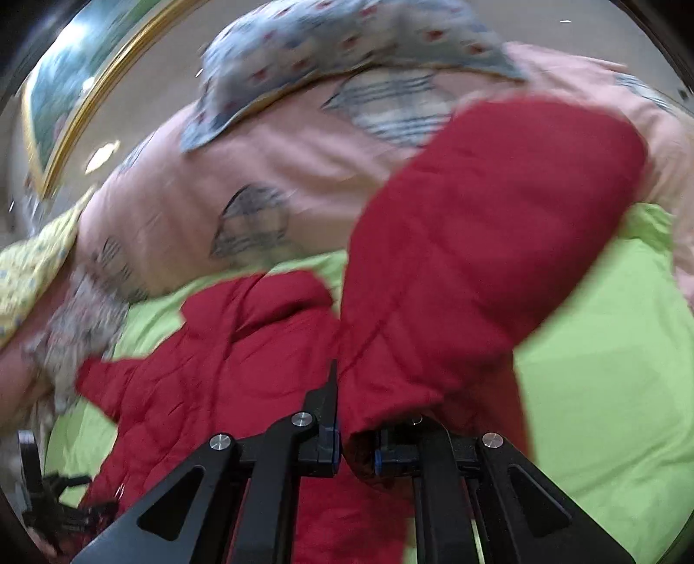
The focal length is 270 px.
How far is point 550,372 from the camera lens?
0.213 meters

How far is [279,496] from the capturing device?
48mm

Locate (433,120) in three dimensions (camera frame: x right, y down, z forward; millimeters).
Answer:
(124, -268, 329)

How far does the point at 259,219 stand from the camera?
0.412 meters

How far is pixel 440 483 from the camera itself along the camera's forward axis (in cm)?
5.1

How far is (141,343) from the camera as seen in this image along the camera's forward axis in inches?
18.53

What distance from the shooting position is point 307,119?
1.178 feet

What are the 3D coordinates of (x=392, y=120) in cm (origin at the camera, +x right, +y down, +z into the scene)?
(6.2, -26.9, 34.1)

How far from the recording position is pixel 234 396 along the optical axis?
0.255m

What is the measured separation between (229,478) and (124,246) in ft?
2.220

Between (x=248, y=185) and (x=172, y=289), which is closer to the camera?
(x=248, y=185)

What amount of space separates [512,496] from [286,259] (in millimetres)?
453

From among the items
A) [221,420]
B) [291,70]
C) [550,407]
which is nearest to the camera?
[550,407]

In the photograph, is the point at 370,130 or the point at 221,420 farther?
the point at 370,130

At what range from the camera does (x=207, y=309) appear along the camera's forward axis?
1.234 feet

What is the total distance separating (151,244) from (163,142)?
220mm

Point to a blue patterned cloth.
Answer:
[347, 47]

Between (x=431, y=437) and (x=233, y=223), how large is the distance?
17.78 inches
